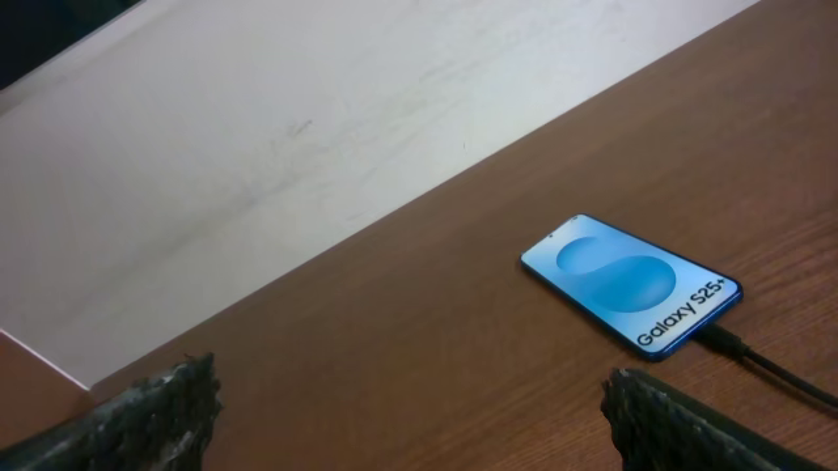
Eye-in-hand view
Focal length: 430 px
Give me the fingertip distance to the phone at pixel (647, 292). Around 10.0 in
